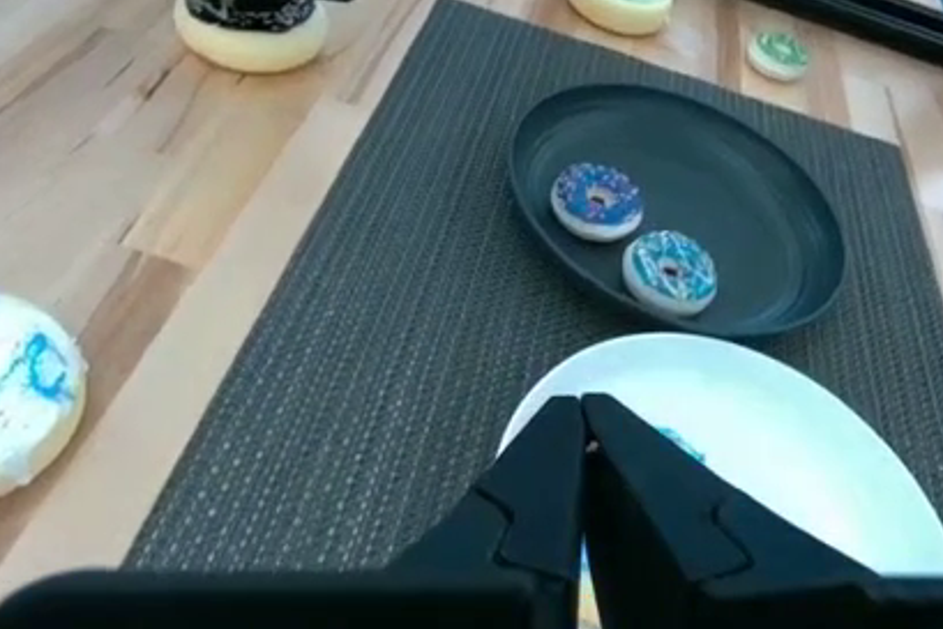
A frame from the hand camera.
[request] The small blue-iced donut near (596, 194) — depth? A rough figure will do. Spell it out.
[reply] Sixteen inches
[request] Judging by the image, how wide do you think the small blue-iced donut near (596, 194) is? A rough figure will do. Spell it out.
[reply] Two inches
